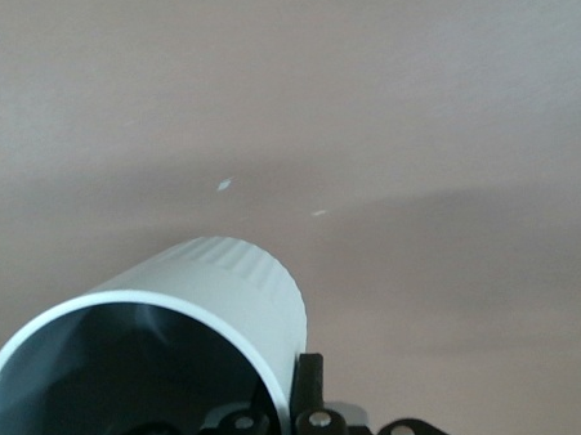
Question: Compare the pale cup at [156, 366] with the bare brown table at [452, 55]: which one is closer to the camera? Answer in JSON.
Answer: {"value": "pale cup"}

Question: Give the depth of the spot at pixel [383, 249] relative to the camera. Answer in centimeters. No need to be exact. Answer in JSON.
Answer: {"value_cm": 34}

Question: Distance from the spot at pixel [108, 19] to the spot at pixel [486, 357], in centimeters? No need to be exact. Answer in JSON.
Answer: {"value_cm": 34}

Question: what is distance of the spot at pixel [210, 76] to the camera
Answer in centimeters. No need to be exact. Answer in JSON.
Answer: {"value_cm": 33}

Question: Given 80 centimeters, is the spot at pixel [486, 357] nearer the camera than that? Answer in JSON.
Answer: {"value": true}

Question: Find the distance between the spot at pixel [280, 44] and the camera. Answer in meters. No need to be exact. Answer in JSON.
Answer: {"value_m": 0.32}

